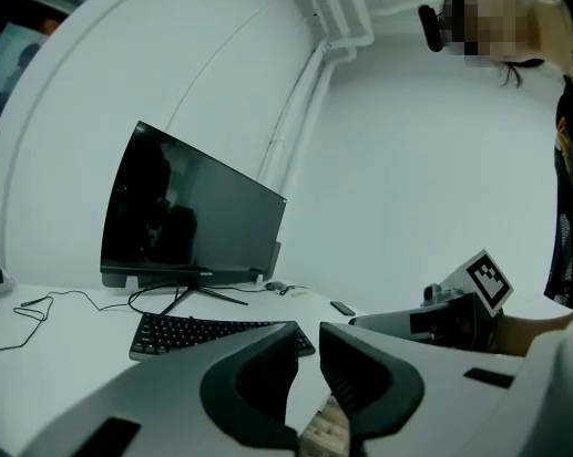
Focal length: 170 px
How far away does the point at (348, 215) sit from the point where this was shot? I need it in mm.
Depth: 1004 mm.
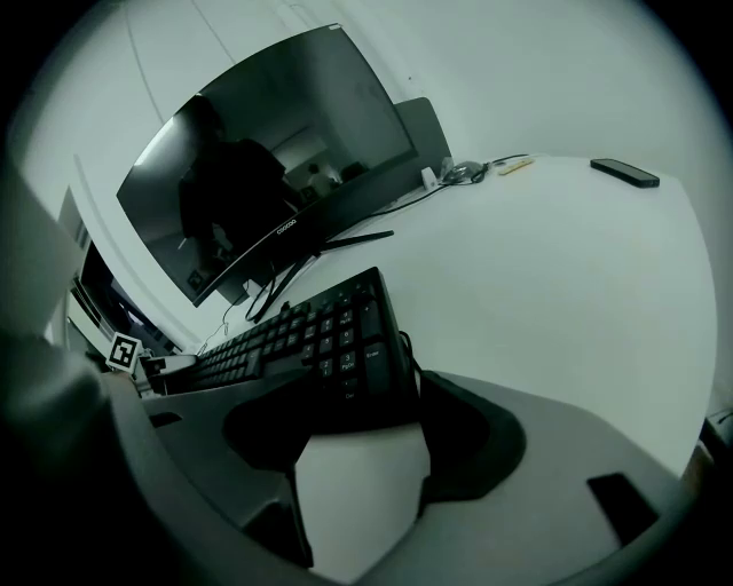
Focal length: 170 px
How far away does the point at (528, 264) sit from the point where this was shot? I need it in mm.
Depth: 129 mm.
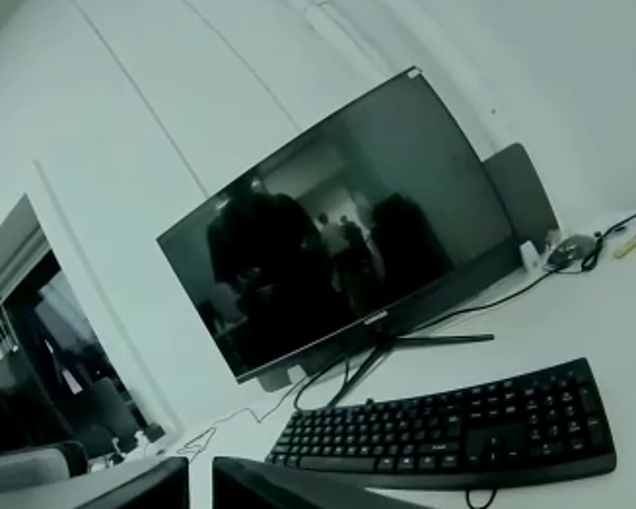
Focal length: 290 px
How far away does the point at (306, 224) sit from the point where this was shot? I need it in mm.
Depth: 570 mm.
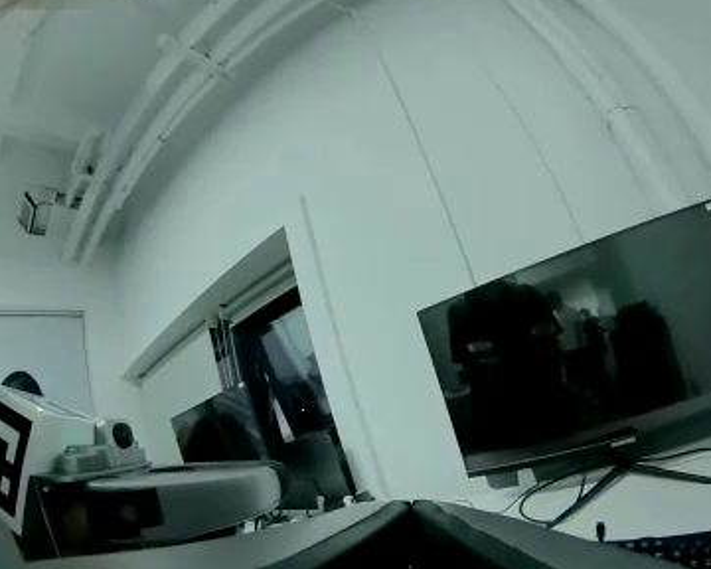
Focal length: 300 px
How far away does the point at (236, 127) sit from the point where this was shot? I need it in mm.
Depth: 1617 mm.
